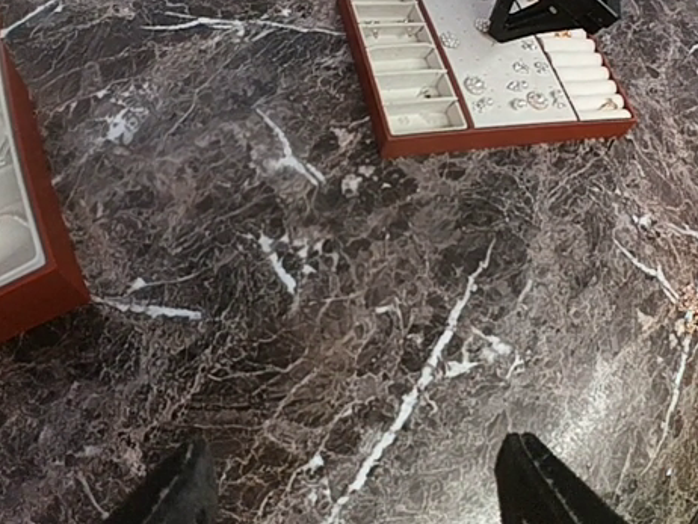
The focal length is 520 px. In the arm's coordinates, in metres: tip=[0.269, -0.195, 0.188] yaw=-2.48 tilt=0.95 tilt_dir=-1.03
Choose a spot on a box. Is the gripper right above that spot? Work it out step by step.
Box: pixel (444, 89)
Where the gripper would land: (303, 462)
Offset right in the image: about 0.089 m
Offset up in the image: about 0.233 m
Image right, in the arm's axes = (cos(yaw), sin(yaw)) = (cos(-2.48), sin(-2.48)) = (-0.789, -0.614)
Image up, in the arm's axes = (-sin(yaw), cos(yaw)) = (0.614, -0.789)
Move = offset right * image right + offset up * image up = 0.089 * (-0.789, -0.614) + 0.233 * (0.614, -0.789) = (0.073, -0.238) m
Goal = tip + move = (0.269, -0.195) + (0.073, -0.238) = (0.342, -0.433) m
Distance to move = sqrt(0.073^2 + (-0.238)^2) = 0.249 m
Lined up (within 0.02 m)? 0.249 >= 0.02, so no
